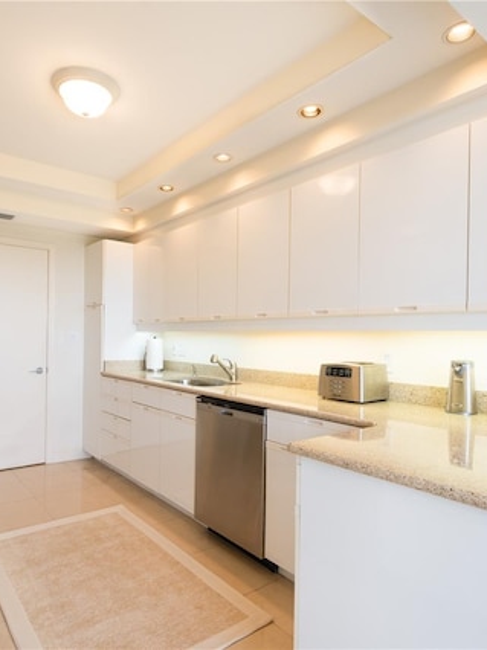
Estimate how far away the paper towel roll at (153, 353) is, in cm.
426.6
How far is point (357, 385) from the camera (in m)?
2.396
